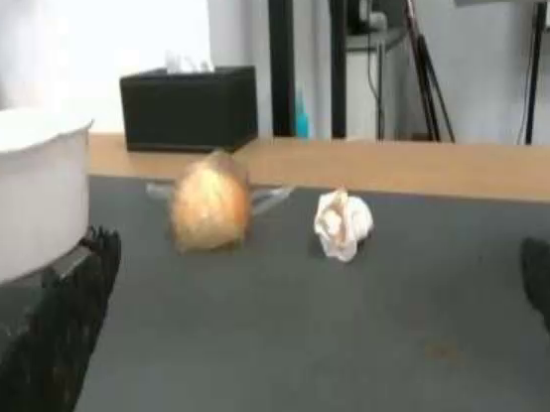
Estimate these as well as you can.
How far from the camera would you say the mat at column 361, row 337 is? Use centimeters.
Approx. 33.5 cm.
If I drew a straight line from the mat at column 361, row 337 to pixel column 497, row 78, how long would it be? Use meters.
Approx. 2.843 m.
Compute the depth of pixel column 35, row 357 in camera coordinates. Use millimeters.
Approx. 85 mm.
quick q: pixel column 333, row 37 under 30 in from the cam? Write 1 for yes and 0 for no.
0
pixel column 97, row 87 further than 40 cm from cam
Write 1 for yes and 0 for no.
1
